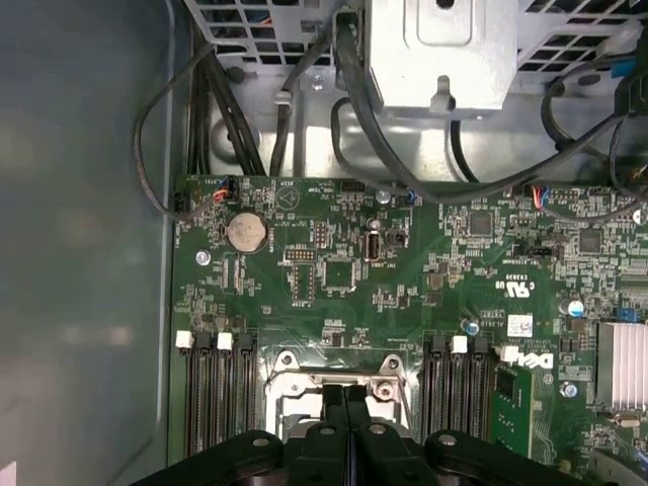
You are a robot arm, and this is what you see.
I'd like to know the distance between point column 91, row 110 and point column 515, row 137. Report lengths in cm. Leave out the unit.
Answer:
20.9
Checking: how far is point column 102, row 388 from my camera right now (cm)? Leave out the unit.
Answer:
15.5
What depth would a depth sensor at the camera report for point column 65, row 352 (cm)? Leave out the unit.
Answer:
13.2
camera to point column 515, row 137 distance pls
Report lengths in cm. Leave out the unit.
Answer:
22.4
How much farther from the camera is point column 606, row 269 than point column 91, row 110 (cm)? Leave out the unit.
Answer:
6.8
